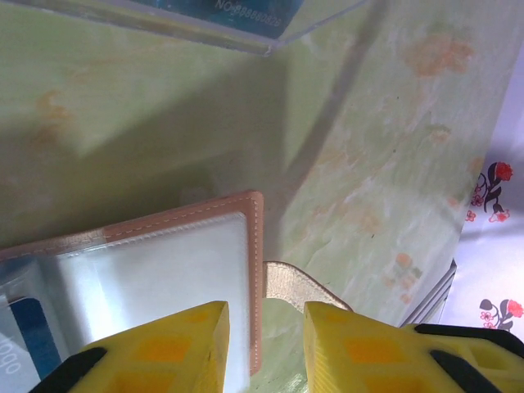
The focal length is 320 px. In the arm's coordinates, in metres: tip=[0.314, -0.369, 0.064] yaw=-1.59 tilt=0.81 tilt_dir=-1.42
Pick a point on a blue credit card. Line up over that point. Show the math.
Blue credit card: pixel (266, 18)
Going straight down, the gripper lands at: (205, 256)
Gap right in the image ≈ 0.032 m
Gap up in the image ≈ 0.079 m
Image right, in the arm's axes = (cos(yaw), sin(yaw)) = (cos(-1.59), sin(-1.59)) = (-0.019, -1.000)
Image up, in the arm's axes = (-sin(yaw), cos(yaw)) = (1.000, -0.019)
Move = gap right * image right + gap up * image up = 0.032 * (-0.019, -1.000) + 0.079 * (1.000, -0.019) = (0.078, -0.034) m
Goal = tip + move = (0.314, -0.369) + (0.078, -0.034) = (0.392, -0.403) m
Distance to move = sqrt(0.078^2 + (-0.034)^2) = 0.085 m
Already lined up (within 0.02 m)? 0.085 >= 0.02, so no
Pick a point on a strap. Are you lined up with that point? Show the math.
Strap: pixel (286, 282)
Going straight down, the gripper lands at: (205, 256)
Gap right in the image ≈ 0.041 m
Gap up in the image ≈ -0.031 m
Image right, in the arm's axes = (cos(yaw), sin(yaw)) = (cos(-1.59), sin(-1.59)) = (-0.019, -1.000)
Image up, in the arm's axes = (-sin(yaw), cos(yaw)) = (1.000, -0.019)
Move = gap right * image right + gap up * image up = 0.041 * (-0.019, -1.000) + (-0.031) * (1.000, -0.019) = (-0.032, -0.040) m
Goal = tip + move = (0.314, -0.369) + (-0.032, -0.040) = (0.282, -0.409) m
Distance to move = sqrt((-0.032)^2 + (-0.040)^2) = 0.051 m
Lined up (within 0.02 m)? 0.051 >= 0.02, so no
